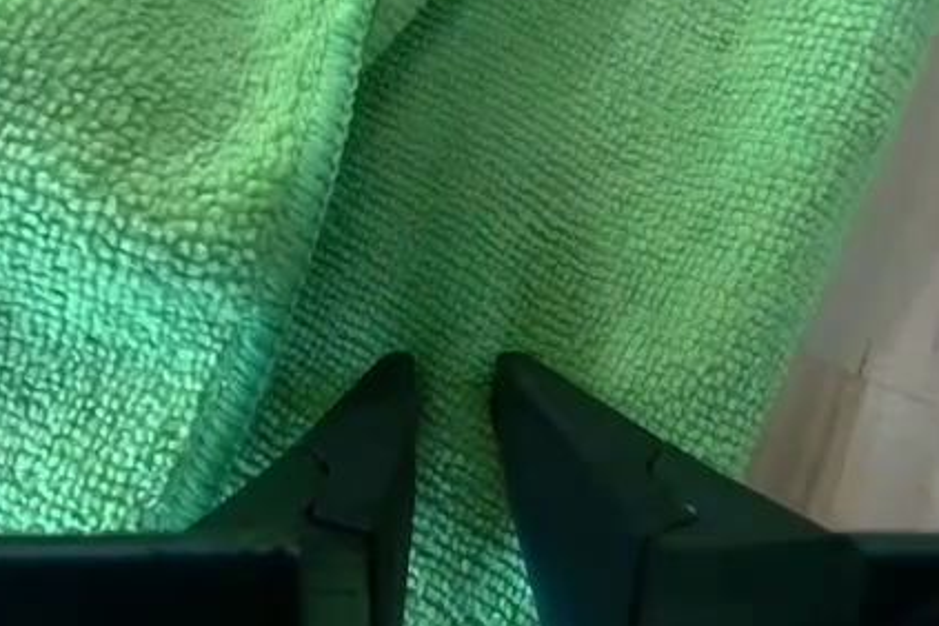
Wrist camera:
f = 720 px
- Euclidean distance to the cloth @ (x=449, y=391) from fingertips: 4 millimeters
